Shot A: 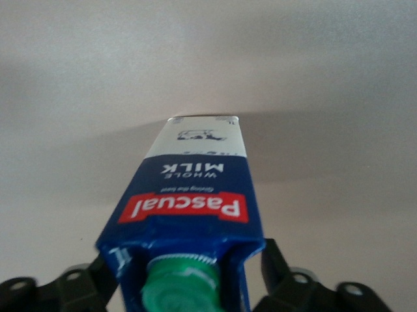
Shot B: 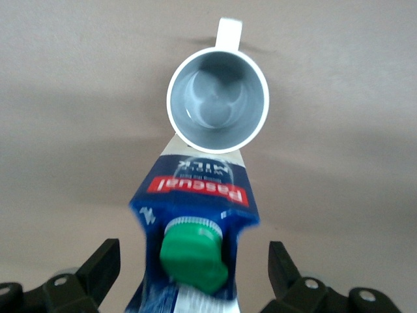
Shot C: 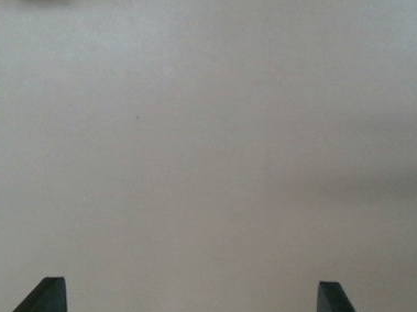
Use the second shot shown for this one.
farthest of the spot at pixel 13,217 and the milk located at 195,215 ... The spot at pixel 13,217.
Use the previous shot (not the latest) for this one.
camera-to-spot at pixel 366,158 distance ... 12.3 in.
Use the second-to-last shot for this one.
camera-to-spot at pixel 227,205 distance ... 5.5 in.
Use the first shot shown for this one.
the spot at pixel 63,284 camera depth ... 4.0 in.
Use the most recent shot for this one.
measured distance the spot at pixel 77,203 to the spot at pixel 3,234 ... 5.4 in.
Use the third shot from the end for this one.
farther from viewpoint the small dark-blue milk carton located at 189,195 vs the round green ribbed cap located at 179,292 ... The small dark-blue milk carton.
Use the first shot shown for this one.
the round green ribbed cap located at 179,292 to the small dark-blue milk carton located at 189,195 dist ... 1.8 in.
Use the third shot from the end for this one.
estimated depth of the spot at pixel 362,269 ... 14.2 in.
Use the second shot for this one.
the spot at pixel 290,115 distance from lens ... 11.7 in.
